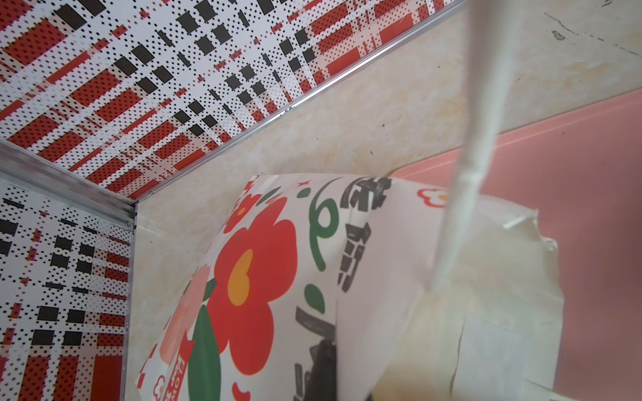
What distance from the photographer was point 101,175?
505 millimetres

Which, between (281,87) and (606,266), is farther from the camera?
(281,87)

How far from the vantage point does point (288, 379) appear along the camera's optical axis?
0.108m

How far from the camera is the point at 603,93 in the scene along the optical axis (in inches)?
11.30

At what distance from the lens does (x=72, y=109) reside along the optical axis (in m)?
0.416

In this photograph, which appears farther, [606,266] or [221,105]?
[221,105]

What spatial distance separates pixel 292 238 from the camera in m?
0.143

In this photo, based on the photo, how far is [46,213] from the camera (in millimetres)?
447

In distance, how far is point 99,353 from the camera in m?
0.417

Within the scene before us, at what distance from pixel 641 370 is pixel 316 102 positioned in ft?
1.575

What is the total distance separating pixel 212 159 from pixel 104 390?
372 mm

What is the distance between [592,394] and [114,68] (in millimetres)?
644

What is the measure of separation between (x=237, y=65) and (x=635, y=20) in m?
0.563

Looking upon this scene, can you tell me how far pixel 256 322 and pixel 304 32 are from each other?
17.94 inches

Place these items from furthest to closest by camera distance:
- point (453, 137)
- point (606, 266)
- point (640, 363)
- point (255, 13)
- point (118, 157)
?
1. point (118, 157)
2. point (255, 13)
3. point (453, 137)
4. point (606, 266)
5. point (640, 363)

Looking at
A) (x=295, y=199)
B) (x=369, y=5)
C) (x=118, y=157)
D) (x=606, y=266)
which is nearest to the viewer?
(x=295, y=199)

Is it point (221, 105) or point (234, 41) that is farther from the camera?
point (221, 105)

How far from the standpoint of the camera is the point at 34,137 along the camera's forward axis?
0.423 meters

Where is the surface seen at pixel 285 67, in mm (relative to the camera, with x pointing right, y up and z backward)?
(-63, 228, -484)

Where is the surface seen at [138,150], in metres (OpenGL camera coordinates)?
(-0.332, 0.085, -0.498)

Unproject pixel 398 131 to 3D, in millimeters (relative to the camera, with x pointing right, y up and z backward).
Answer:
(115, 94, -374)

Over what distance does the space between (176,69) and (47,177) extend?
26.3cm

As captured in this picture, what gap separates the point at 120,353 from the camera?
442 mm
